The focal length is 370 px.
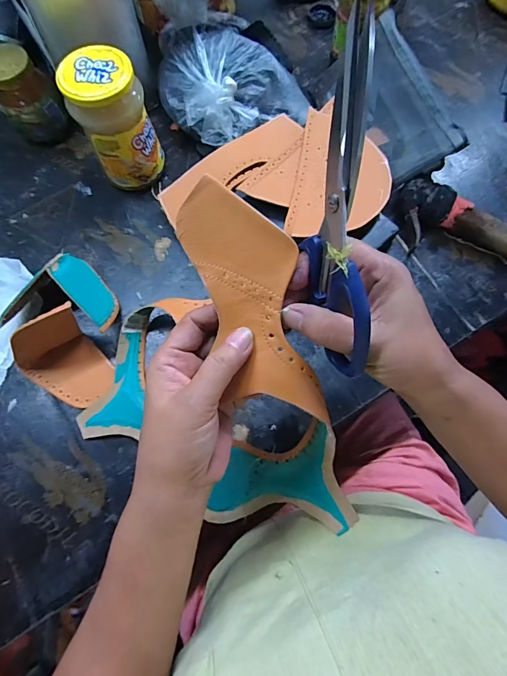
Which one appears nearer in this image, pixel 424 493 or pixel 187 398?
pixel 187 398

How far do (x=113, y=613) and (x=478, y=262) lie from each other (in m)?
0.475

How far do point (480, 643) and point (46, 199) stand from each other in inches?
22.44

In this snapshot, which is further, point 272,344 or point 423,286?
point 423,286

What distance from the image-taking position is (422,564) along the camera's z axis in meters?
0.227

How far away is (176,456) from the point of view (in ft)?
0.739

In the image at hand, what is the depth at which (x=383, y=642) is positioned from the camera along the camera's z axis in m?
0.201

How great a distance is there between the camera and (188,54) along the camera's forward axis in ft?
1.436

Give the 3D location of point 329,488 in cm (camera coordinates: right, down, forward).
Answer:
(6.4, 12.7, 32.1)

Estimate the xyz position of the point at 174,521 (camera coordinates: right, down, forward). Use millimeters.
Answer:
(-49, 113, 237)

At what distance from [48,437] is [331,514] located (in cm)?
28.6

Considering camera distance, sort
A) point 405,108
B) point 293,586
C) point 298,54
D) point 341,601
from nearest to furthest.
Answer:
point 341,601 < point 293,586 < point 405,108 < point 298,54

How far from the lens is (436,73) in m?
0.526

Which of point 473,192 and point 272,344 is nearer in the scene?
point 272,344

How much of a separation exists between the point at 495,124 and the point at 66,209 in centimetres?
59.0

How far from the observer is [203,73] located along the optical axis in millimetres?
436

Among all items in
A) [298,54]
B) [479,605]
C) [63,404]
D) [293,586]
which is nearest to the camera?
[479,605]

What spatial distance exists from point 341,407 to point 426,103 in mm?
363

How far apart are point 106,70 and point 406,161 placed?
0.341 m

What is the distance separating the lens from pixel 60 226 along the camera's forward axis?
45.7 cm

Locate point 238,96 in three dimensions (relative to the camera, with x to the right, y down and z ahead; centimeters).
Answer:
(-1.8, -29.5, 43.8)

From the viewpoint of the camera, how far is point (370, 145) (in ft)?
1.437

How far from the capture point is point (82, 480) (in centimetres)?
37.5
